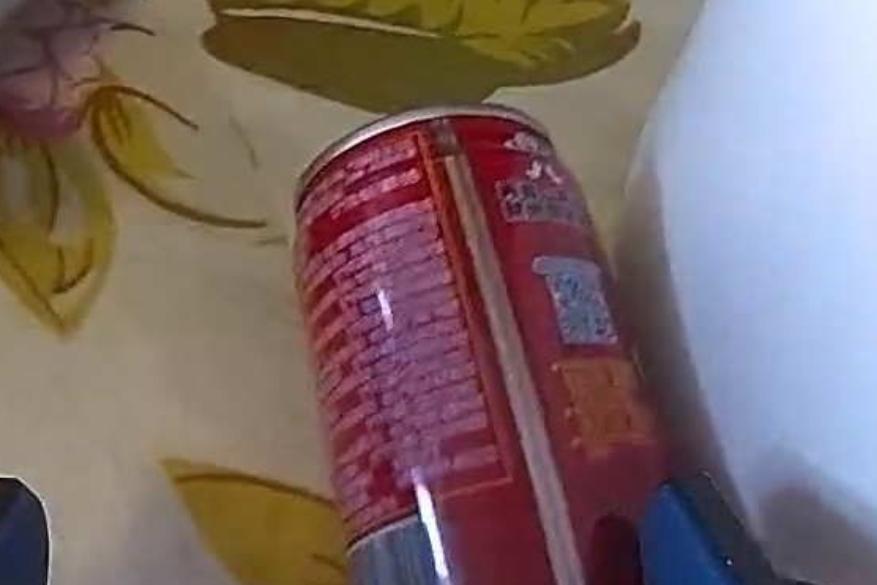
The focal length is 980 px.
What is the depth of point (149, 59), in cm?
20.6
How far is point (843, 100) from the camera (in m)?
0.102
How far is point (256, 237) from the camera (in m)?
0.187
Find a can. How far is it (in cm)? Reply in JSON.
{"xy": [496, 448], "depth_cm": 12.1}
